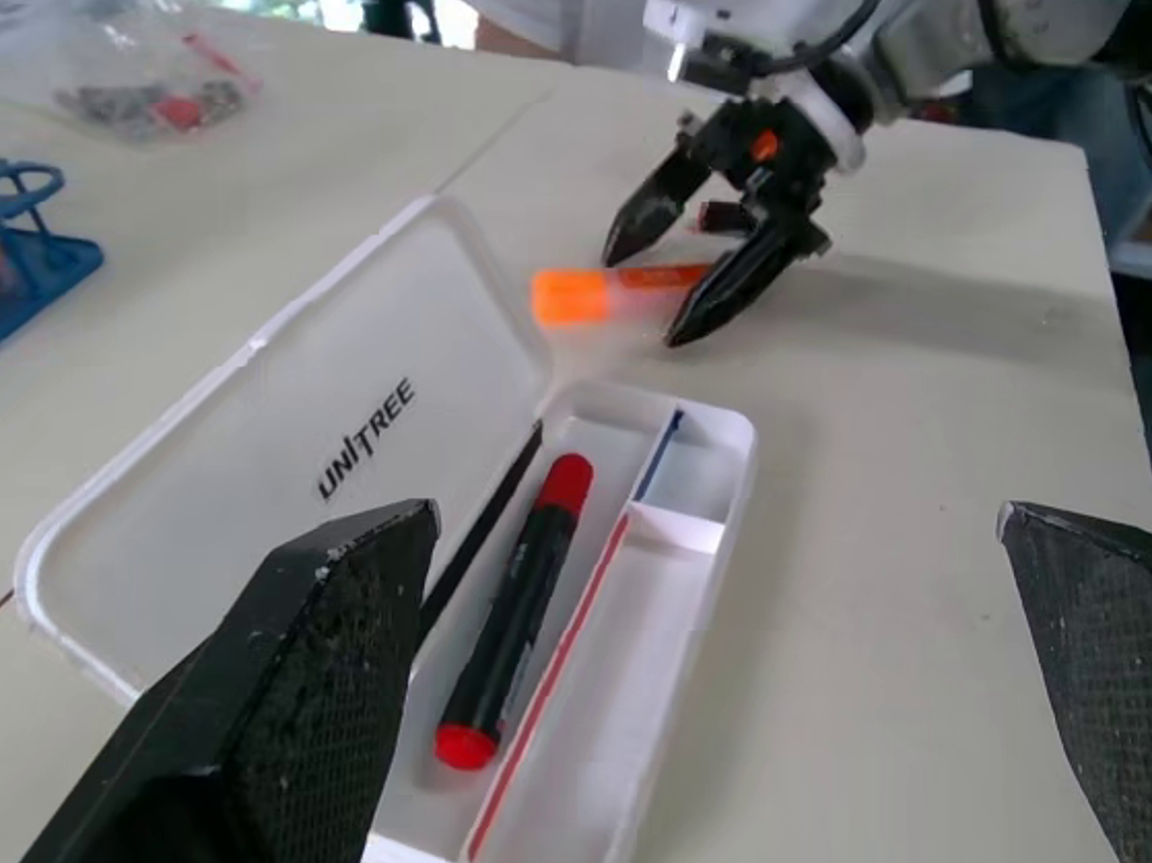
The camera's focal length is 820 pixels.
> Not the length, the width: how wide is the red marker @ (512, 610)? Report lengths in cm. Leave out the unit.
1.6
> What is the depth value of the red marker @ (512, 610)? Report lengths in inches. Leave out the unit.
10.1
